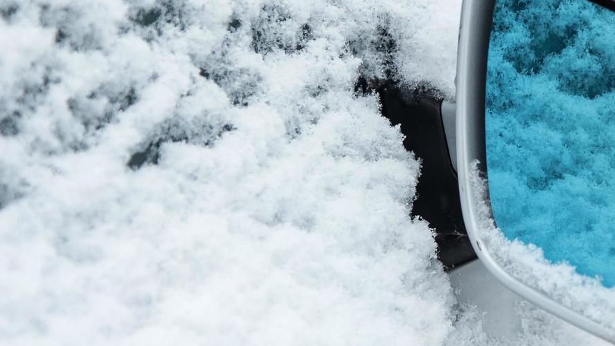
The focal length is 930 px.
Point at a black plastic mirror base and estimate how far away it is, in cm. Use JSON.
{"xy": [431, 170], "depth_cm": 51.2}
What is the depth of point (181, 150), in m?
0.431
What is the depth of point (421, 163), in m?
0.507
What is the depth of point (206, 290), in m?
0.417
